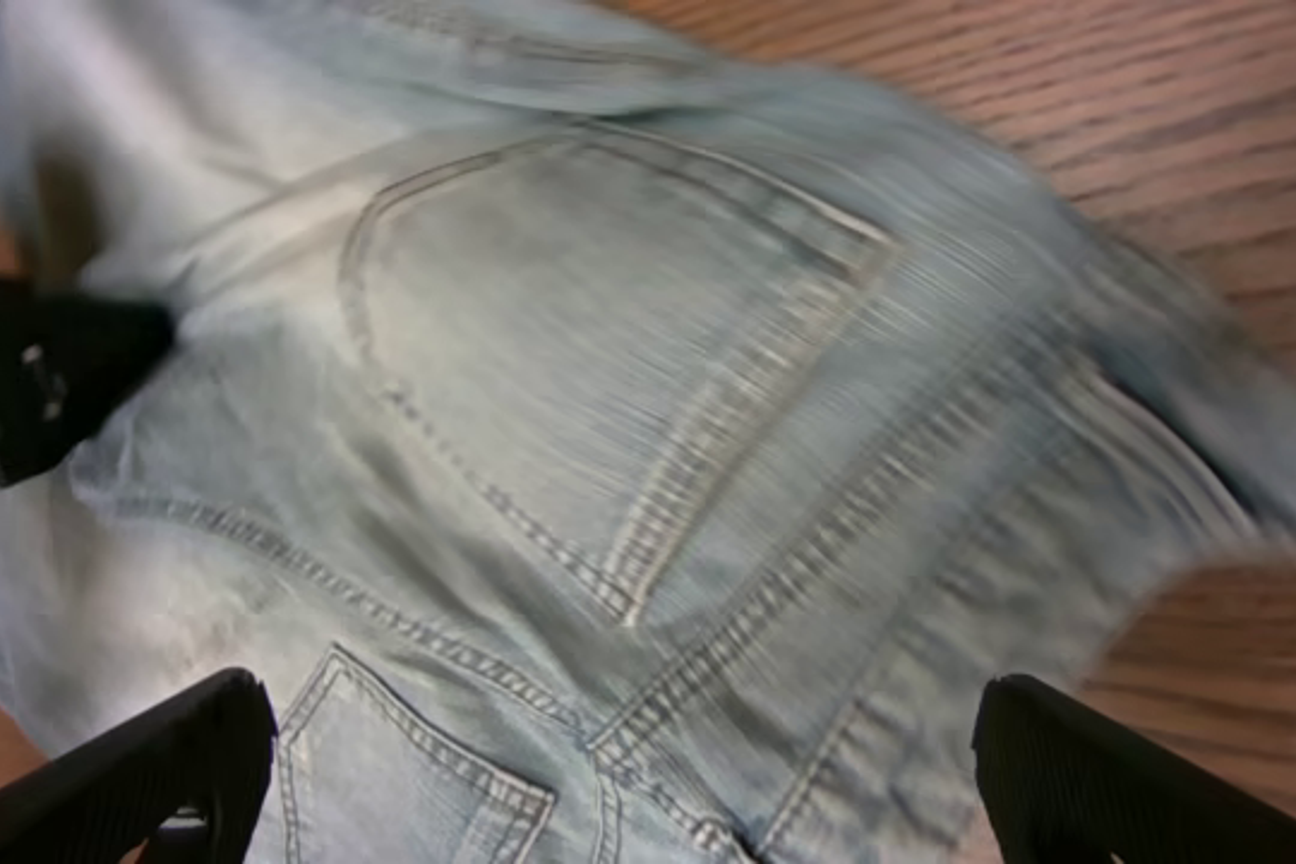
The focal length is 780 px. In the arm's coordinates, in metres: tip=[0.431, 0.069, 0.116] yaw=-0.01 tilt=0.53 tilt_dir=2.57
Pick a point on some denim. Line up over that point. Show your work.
Denim: at (680, 433)
Spot straight below the gripper: (834, 497)
Offset right in the image ≈ -0.044 m
Offset up in the image ≈ 0.014 m
Image right, in the arm's axes = (cos(yaw), sin(yaw)) = (cos(-0.01), sin(-0.01)) = (1.000, -0.010)
Image up, in the arm's axes = (-sin(yaw), cos(yaw)) = (0.010, 1.000)
Move = offset right * image right + offset up * image up = -0.044 * (1.000, -0.010) + 0.014 * (0.010, 1.000) = (-0.044, 0.014) m
New position = tip + move = (0.431, 0.069) + (-0.044, 0.014) = (0.387, 0.083) m
Distance to move = sqrt((-0.044)^2 + 0.014^2) = 0.046 m
Lined up before the move (within 0.02 m)? 0.046 >= 0.02, so no
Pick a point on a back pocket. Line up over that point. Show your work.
Back pocket: at (397, 795)
Spot straight below the gripper: (834, 497)
Offset right in the image ≈ -0.160 m
Offset up in the image ≈ -0.138 m
Image right, in the arm's axes = (cos(yaw), sin(yaw)) = (cos(-0.01), sin(-0.01)) = (1.000, -0.010)
Image up, in the arm's axes = (-sin(yaw), cos(yaw)) = (0.010, 1.000)
Move = offset right * image right + offset up * image up = -0.160 * (1.000, -0.010) + (-0.138) * (0.010, 1.000) = (-0.161, -0.136) m
New position = tip + move = (0.431, 0.069) + (-0.161, -0.136) = (0.270, -0.067) m
Distance to move = sqrt((-0.161)^2 + (-0.136)^2) = 0.211 m
Lined up before the move (within 0.02 m)? 0.211 >= 0.02, so no
